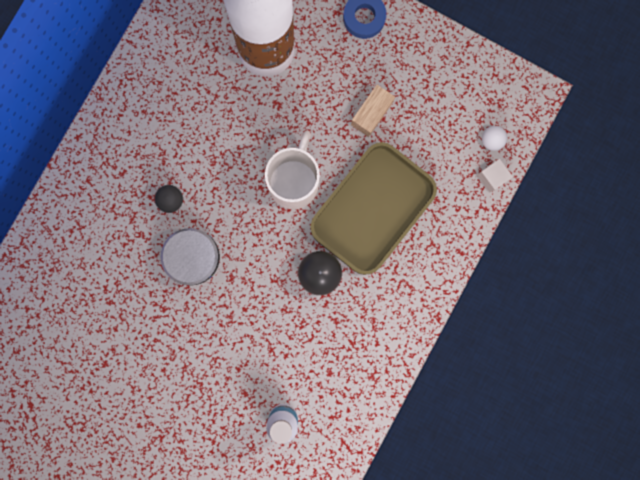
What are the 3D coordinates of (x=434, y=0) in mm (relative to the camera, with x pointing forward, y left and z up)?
(2002, -305, 639)

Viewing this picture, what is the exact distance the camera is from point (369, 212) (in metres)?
1.155

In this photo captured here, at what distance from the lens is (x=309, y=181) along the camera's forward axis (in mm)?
1155

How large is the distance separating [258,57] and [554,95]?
0.468m

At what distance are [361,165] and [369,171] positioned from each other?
0.015 metres

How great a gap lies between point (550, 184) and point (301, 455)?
115.6cm

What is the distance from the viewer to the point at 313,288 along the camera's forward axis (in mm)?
1093

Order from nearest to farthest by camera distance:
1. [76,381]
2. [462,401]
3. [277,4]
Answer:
[277,4]
[76,381]
[462,401]

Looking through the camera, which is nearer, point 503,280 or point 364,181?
point 364,181

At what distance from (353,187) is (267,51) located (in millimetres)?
246

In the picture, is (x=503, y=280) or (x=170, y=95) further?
(x=503, y=280)

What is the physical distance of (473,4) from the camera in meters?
2.004

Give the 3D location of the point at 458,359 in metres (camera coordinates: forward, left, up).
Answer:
(1.939, -0.358, -0.309)

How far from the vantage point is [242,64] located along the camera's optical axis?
3.839ft

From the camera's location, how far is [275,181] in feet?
3.787

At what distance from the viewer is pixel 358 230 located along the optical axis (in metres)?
1.153

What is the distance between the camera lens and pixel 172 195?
3.652ft
